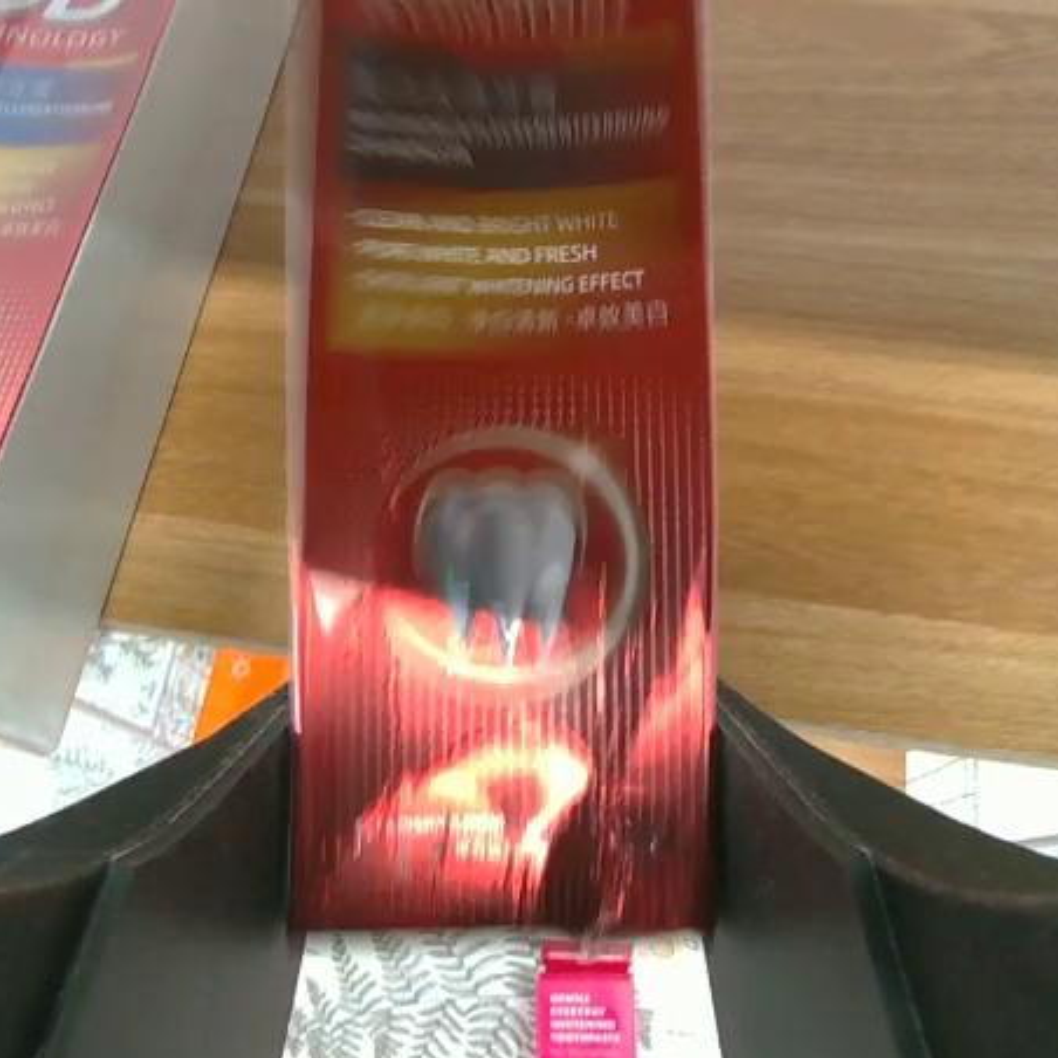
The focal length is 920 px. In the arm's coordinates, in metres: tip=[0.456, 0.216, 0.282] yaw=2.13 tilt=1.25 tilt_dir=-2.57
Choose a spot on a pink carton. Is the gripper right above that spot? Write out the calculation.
Pink carton: pixel (588, 1000)
Where the gripper would land: (504, 690)
Error right in the image ≈ 0.021 m
Error up in the image ≈ -0.059 m
Image right, in the arm's axes = (cos(yaw), sin(yaw)) = (cos(2.13), sin(2.13)) = (-0.531, 0.848)
Image up, in the arm's axes = (-sin(yaw), cos(yaw)) = (-0.848, -0.531)
Move = error right × image right + error up × image up = 0.021 × (-0.531, 0.848) + (-0.059) × (-0.848, -0.531) = (0.039, 0.049) m
Goal = tip + move = (0.456, 0.216) + (0.039, 0.049) = (0.495, 0.265) m
Distance to move = √(0.039² + 0.049²) = 0.063 m
Lined up (within 0.02 m)? 0.063 ≥ 0.02, so no
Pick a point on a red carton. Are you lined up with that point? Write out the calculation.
Red carton: pixel (504, 427)
Where the gripper would land: (504, 690)
Error right in the image ≈ 0.002 m
Error up in the image ≈ 0.022 m
Image right, in the arm's axes = (cos(yaw), sin(yaw)) = (cos(2.13), sin(2.13)) = (-0.531, 0.848)
Image up, in the arm's axes = (-sin(yaw), cos(yaw)) = (-0.848, -0.531)
Move = error right × image right + error up × image up = 0.002 × (-0.531, 0.848) + 0.022 × (-0.848, -0.531) = (-0.020, -0.010) m
Goal = tip + move = (0.456, 0.216) + (-0.020, -0.010) = (0.436, 0.206) m
Distance to move = √((-0.020)² + (-0.010)²) = 0.022 m
Lined up (within 0.02 m)? 0.022 ≥ 0.02, so no
